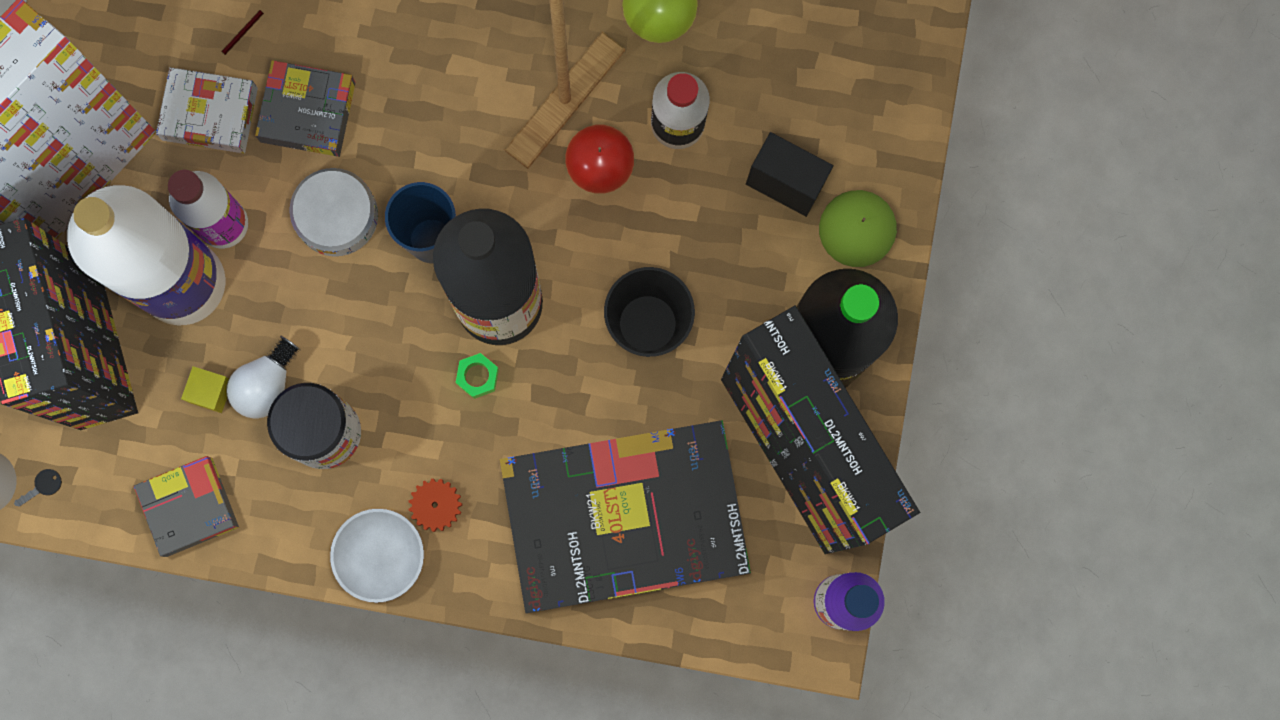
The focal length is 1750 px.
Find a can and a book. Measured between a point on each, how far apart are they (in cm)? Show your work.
Can: pixel (334, 212), depth ≈ 174.3 cm
Book: pixel (624, 516), depth ≈ 171.4 cm
Offset in the image plane ≈ 41.7 cm
Depth offset = 174.3 − 171.4 = 2.9 cm
Straight-line distance = √(offset in the image plane² + depth offset²) = √(41.7² + 2.9²) = 41.8 cm
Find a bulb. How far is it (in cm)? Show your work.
Location: (260, 381)
Edge pixels: (238, 412), (286, 339)
Apparent size = √((286 − 238)² + (412 − 339)²) = 87 px
True size ≈ 8.5 cm
Distance = focal length × true size ÷ apparent size = 1750 × 8.5 ÷ 87 = 171.0 cm
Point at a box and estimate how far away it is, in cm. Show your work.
Location: (815, 435)
Edge pixels: (751, 331), (875, 538)
Apparent size = √((875 − 751)² + (538 − 331)²) = 241 px
True size ≈ 20.2 cm
Distance = focal length × true size ÷ apparent size = 1750 × 20.2 ÷ 241 = 146.7 cm
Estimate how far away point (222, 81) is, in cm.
176.8
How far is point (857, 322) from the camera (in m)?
1.470
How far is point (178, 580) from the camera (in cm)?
248.6
